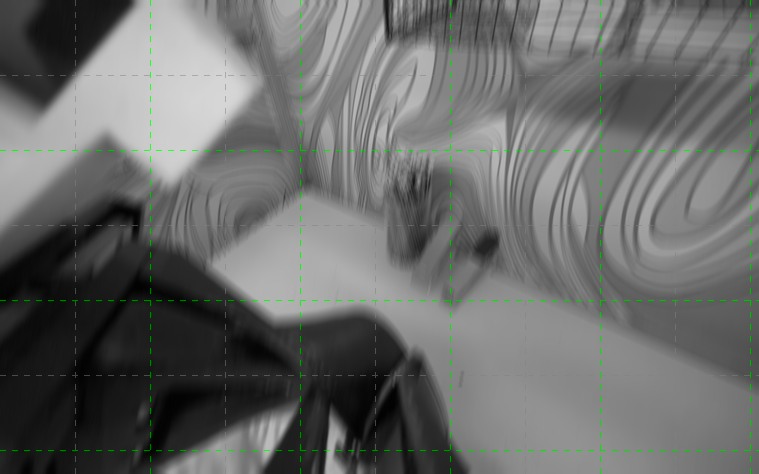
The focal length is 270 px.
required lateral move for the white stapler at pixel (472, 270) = Right
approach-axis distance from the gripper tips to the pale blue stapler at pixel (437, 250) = 37.1 centimetres
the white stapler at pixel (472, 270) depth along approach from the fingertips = 33.7 centimetres
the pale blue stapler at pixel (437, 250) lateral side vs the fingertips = Right
